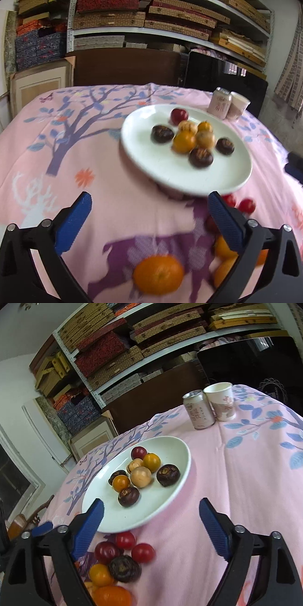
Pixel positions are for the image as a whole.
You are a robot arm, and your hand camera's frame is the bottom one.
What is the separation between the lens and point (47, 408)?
50.45 inches

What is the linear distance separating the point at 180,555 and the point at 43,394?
75.67 inches

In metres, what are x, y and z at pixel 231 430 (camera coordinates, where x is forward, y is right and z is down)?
(0.272, 0.171, -0.052)

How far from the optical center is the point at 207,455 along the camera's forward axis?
10.32 inches

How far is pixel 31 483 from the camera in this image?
1039 millimetres

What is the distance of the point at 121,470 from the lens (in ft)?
1.11

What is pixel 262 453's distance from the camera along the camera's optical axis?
0.591ft

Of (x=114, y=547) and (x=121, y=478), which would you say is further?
(x=121, y=478)

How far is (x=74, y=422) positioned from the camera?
1439 mm

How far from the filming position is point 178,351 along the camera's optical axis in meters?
0.95

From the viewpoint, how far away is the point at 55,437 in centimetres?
134.0

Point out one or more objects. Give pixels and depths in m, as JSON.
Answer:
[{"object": "small orange fruit", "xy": [101, 574], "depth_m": 0.131}, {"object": "dark brown wrinkled fruit", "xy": [125, 569], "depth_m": 0.137}, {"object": "white oval ceramic plate", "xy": [114, 520], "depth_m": 0.237}, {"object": "pale pink drink can", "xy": [199, 410], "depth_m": 0.318}, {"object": "white paper cup", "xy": [220, 401], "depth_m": 0.284}]

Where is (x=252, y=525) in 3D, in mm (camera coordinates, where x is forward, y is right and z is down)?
(119, 116, 79)

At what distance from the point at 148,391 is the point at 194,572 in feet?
3.77

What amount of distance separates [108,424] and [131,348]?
694mm

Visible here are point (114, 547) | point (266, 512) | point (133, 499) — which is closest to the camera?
point (266, 512)

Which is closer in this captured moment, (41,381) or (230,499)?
(230,499)

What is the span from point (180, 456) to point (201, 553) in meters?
0.18
